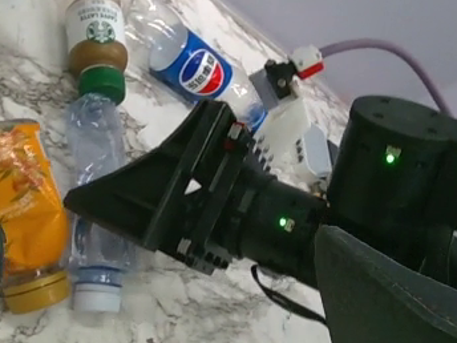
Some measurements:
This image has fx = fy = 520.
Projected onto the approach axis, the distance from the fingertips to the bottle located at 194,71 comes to 14 inches.
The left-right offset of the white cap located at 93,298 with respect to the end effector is 2 inches to the left.
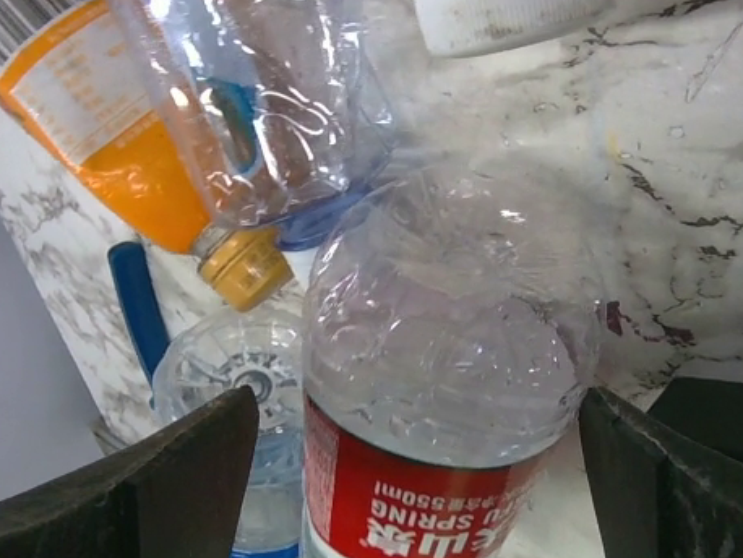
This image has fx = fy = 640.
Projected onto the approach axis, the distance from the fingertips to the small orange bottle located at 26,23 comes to 3 inches.
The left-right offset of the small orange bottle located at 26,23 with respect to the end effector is 4 inches to the left.
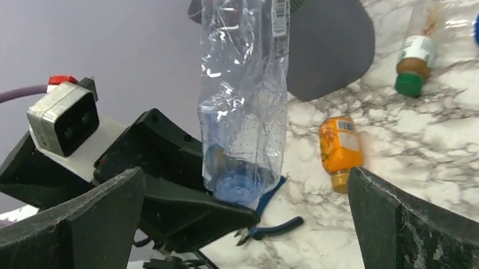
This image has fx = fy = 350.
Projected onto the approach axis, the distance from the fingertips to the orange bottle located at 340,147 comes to 9 inches.
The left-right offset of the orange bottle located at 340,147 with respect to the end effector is 5 inches to the right.
